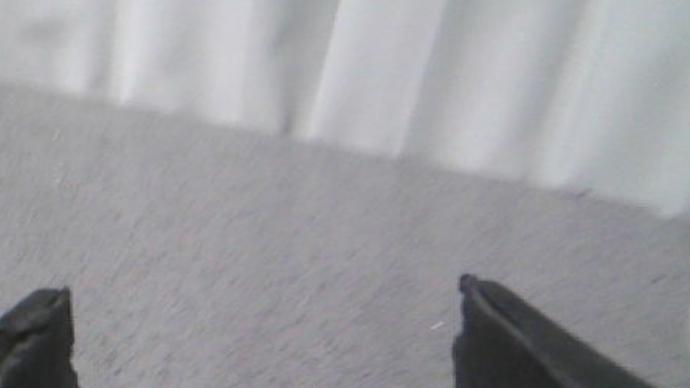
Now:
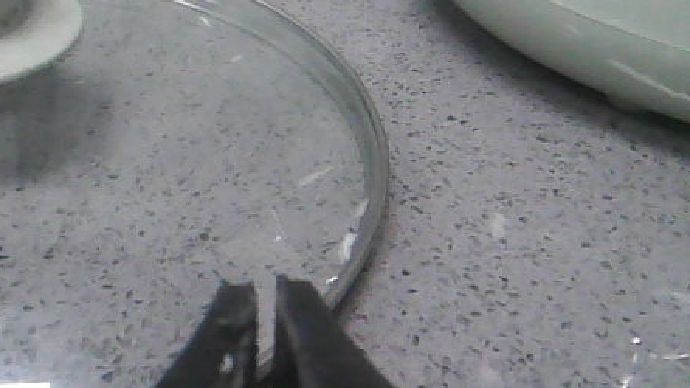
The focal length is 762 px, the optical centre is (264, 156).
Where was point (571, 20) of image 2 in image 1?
out of view
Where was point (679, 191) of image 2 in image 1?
out of view
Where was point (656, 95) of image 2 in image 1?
out of view
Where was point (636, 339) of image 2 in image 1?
out of view
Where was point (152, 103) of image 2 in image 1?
out of view
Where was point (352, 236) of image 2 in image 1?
out of view
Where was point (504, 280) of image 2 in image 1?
out of view
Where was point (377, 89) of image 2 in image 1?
out of view
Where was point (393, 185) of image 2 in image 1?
out of view
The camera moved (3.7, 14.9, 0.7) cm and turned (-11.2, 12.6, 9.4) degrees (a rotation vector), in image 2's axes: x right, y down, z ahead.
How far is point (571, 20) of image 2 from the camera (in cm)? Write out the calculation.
In image 1: out of view, so can't triangulate
Depth by eye ~ 23.9 cm
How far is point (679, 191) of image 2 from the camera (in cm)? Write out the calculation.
In image 1: out of view, so can't triangulate
Depth by eye ~ 23.6 cm
